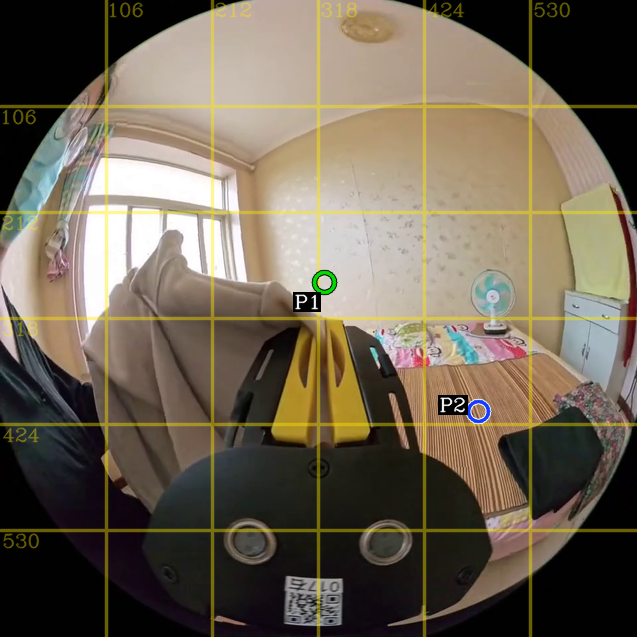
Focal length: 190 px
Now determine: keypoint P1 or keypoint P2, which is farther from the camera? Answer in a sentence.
Given keypoint P1 and keypoint P2, the farther one from the lens is keypoint P1.
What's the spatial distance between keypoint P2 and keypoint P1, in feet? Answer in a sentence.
In the real scene, keypoint P2 and keypoint P1 are separated by 6.0 feet, point to point.
